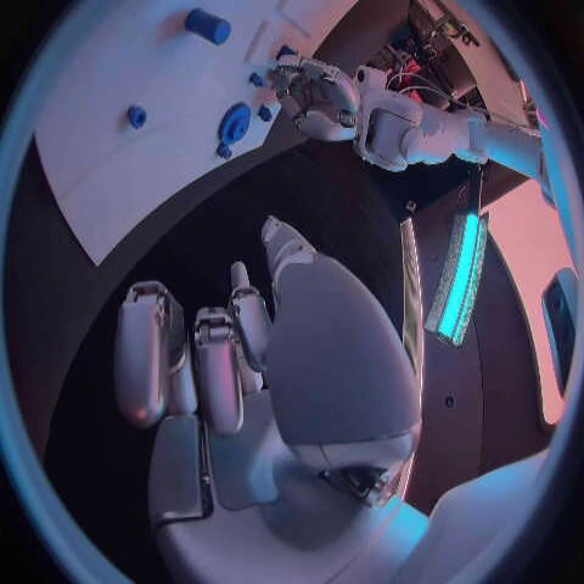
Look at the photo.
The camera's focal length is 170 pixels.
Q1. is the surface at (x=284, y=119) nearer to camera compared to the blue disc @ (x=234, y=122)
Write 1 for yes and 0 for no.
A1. 0

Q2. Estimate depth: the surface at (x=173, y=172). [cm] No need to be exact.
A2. 17 cm.

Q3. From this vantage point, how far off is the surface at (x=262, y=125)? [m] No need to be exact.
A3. 0.27 m.

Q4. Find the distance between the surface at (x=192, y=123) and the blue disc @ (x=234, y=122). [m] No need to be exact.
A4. 0.07 m.

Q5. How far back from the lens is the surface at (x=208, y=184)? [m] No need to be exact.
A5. 0.29 m.

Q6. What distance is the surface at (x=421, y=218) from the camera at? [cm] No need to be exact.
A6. 176 cm.

